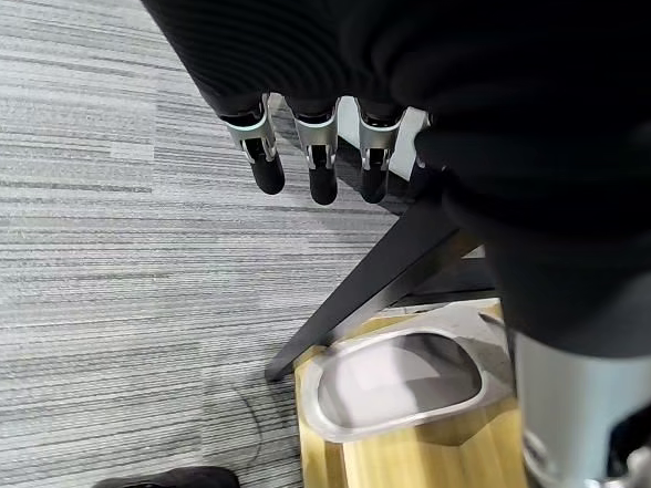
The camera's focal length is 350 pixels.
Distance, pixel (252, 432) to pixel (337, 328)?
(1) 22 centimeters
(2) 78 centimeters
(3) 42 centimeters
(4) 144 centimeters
3
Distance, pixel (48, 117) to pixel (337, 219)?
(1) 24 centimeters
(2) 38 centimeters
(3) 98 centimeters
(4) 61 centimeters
4
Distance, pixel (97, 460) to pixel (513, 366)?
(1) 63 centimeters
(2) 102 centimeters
1
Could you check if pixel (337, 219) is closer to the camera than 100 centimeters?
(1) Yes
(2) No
1
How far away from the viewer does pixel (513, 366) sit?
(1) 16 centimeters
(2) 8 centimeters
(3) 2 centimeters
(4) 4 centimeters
2
